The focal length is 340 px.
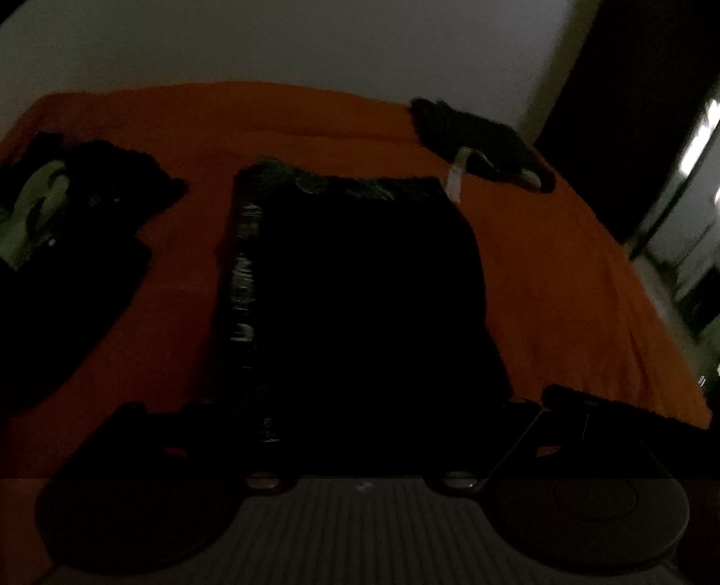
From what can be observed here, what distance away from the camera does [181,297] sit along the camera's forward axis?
9.55 inches

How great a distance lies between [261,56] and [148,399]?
0.94m

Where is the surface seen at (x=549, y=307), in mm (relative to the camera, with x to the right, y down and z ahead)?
(248, -8, 420)

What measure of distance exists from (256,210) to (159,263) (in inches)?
4.31

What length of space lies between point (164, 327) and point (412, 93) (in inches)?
41.75

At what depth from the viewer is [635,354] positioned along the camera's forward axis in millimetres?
434

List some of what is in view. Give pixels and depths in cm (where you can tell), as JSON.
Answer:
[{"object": "dark patterned cloth", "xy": [360, 293]}, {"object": "orange bed", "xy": [563, 270], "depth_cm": 49.3}]

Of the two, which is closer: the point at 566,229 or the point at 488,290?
the point at 488,290

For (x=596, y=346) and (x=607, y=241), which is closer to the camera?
(x=596, y=346)

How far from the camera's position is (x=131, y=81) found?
0.59 metres

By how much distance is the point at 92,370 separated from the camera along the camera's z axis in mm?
181

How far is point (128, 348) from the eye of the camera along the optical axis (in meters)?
0.20

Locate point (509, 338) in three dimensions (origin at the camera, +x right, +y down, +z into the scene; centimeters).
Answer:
(15.6, 2.9, 35.6)

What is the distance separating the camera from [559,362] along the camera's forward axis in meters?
0.36

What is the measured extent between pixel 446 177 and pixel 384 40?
623 millimetres

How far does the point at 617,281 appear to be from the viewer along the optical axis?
1.797ft

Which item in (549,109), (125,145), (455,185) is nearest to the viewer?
(125,145)

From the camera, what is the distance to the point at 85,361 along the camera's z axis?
18.2cm
